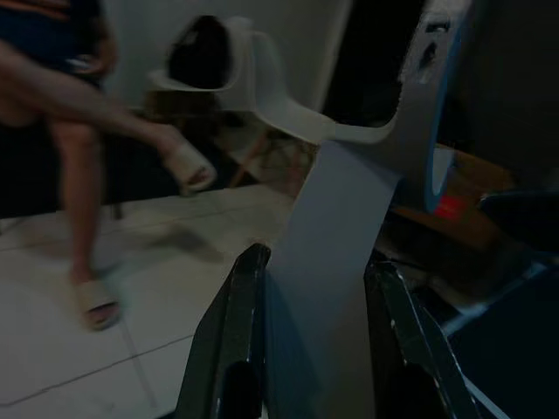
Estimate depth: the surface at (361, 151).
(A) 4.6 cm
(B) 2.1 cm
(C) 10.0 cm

C

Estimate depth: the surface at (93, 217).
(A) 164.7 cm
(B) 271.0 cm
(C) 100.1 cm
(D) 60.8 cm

C

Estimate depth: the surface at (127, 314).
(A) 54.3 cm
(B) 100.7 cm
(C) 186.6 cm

B

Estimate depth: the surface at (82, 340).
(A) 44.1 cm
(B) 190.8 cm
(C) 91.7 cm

C

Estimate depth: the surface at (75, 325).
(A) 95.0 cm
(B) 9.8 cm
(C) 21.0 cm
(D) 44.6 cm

A

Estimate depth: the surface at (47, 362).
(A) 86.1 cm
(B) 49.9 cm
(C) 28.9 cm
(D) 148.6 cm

A

